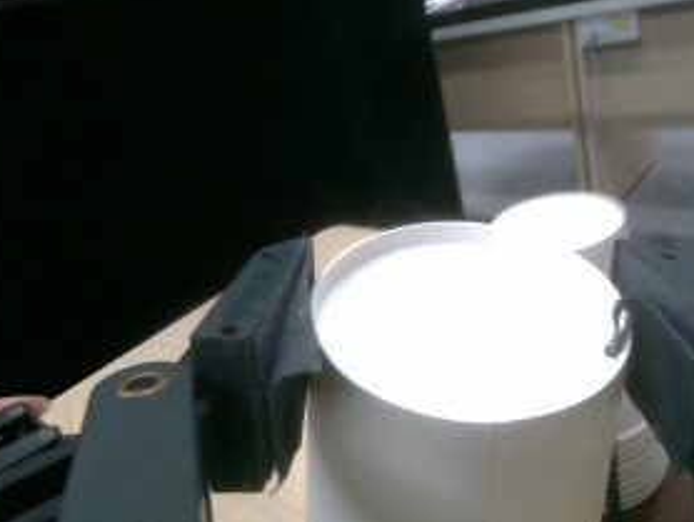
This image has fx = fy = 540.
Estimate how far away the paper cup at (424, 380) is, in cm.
8.0
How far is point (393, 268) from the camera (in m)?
0.11
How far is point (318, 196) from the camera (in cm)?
152.2
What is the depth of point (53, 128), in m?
1.06
